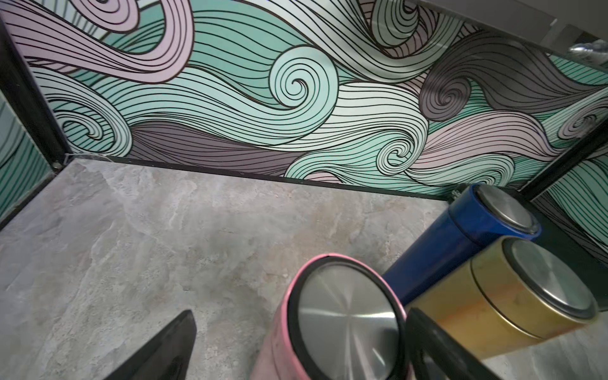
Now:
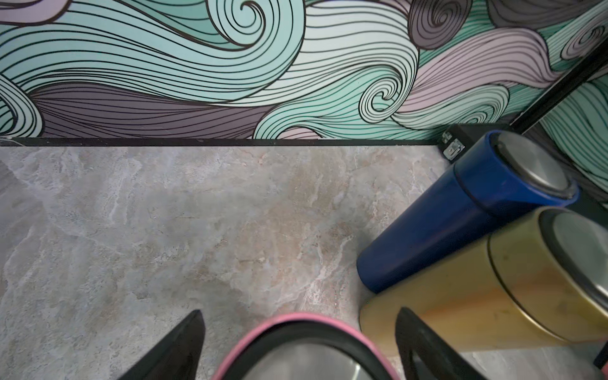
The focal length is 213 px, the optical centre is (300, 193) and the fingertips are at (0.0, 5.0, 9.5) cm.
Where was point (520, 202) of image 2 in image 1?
[495, 235]
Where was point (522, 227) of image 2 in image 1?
[491, 249]
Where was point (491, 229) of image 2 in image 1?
[474, 253]
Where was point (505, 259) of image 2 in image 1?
[481, 269]
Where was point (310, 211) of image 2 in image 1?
[329, 241]
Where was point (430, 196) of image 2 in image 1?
[432, 231]
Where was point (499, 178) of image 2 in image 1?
[478, 215]
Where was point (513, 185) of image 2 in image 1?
[489, 221]
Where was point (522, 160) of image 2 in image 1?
[495, 203]
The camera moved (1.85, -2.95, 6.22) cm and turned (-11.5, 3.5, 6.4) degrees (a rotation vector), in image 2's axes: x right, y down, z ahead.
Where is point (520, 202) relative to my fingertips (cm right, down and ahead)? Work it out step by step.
In image 1: (495, 235)
Lens distortion: small
With the camera's turn undone = (495, 235) rotated by (11.5, -3.5, -6.4) degrees = (472, 171)
Shift in x = 472 - 520 = -48 px
Pixels from centre = 472 - 300 = 172 px
Depth = (focal length * move right - pixels from centre * move ahead) / shift = (213 * 1.85 - 172 * 6.22) / (-48) = (394.05 - 1069.84) / (-48) = -675.79 / (-48) = 14.1 cm
Right of the camera = (x - centre x) * depth / focal length = (520 - 300) * 14.1 / 213 = 14.6 cm
Down from the camera = (y - centre y) * depth / focal length = (202 - 193) * 14.1 / 213 = 0.6 cm
Offset = (right, down, depth) - fingertips = (14.6, 0.6, 14.1) - (0.0, 5.0, 9.5) = (14.6, -4.4, 4.6) cm
Between the fingers? no
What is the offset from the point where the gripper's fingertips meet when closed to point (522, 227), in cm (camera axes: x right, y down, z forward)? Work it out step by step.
In image 1: (491, 249)
Lens distortion: small
With the camera's turn undone = (491, 249) rotated by (11.5, -3.5, -6.4) degrees = (467, 184)
Shift in x = 467 - 522 = -55 px
Pixels from centre = 467 - 300 = 167 px
Depth = (focal length * move right - pixels from centre * move ahead) / shift = (213 * 1.85 - 167 * 6.22) / (-55) = (394.05 - 1038.74) / (-55) = -644.69 / (-55) = 11.7 cm
Right of the camera ~ 12.3 cm
Down from the camera ~ 1.7 cm
Offset = (right, down, depth) - fingertips = (12.3, 1.7, 11.7) - (0.0, 5.0, 9.5) = (12.3, -3.3, 2.2) cm
Between the fingers? no
